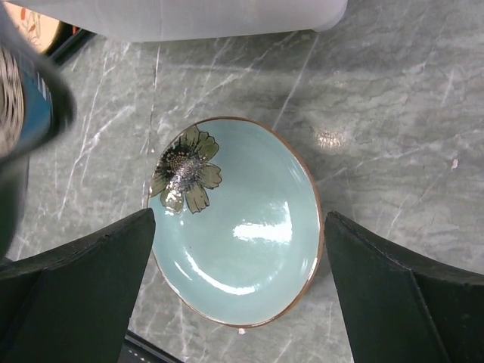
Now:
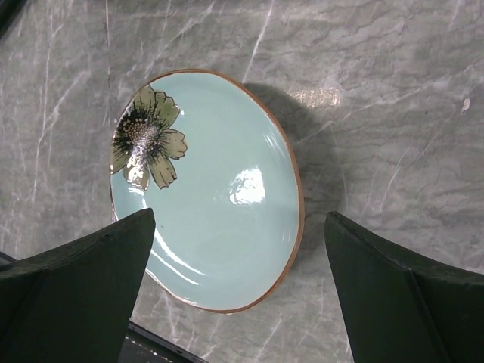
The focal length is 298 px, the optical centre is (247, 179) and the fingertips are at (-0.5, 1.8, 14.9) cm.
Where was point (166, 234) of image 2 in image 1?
[194, 254]
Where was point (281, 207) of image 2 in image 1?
[303, 235]
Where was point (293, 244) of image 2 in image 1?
[310, 269]
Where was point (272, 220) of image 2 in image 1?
[293, 246]
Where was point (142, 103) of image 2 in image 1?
[187, 140]
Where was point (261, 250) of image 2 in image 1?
[280, 272]
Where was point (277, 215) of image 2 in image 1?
[298, 242]
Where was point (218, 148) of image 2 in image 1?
[249, 182]
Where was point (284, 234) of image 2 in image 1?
[304, 259]
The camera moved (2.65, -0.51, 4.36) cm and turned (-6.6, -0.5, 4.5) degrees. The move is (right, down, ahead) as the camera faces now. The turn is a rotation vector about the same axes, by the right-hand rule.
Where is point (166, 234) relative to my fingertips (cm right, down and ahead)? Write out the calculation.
Match in image 1: (194, 254)
Lens distortion: small
Corrected for the turn = (194, 254) rotated by (6.6, 0.5, -4.5) degrees = (202, 222)
Parallax in x = 202 - 166 = 36 px
Pixels from centre = 202 - 247 = -45 px
Depth = (focal length * move right - pixels from centre * move ahead) / parallax = (298 * 2.65 - (-45) * 4.36) / 36 = (789.7 - (-196.2)) / 36 = 985.9 / 36 = 27.4 cm
Right of the camera = (x - centre x) * depth / focal length = (166 - 247) * 27.4 / 298 = -7.4 cm
Down from the camera = (y - centre y) * depth / focal length = (234 - 179) * 27.4 / 298 = 5.1 cm
Offset = (right, down, depth) - fingertips = (-7.4, 5.1, 27.4) - (-0.5, 1.8, 14.9) = (-6.9, 3.3, 12.5) cm
Would the fingertips close on that exact spot? no
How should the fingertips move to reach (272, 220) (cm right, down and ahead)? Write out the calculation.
Match in image 1: (293, 246)
Lens distortion: small
Corrected for the turn = (293, 246) rotated by (6.6, 0.5, -4.5) degrees = (299, 207)
Parallax in x = 299 - 272 = 27 px
Pixels from centre = 299 - 247 = 52 px
Depth = (focal length * move right - pixels from centre * move ahead) / parallax = (298 * 2.65 - 52 * 4.36) / 27 = (789.7 - 226.72) / 27 = 562.98 / 27 = 20.9 cm
Right of the camera = (x - centre x) * depth / focal length = (272 - 247) * 20.9 / 298 = 1.8 cm
Down from the camera = (y - centre y) * depth / focal length = (220 - 179) * 20.9 / 298 = 2.9 cm
Offset = (right, down, depth) - fingertips = (1.8, 2.9, 20.9) - (-0.5, 1.8, 14.9) = (2.3, 1.1, 6.0) cm
Would the fingertips close on that exact spot? no
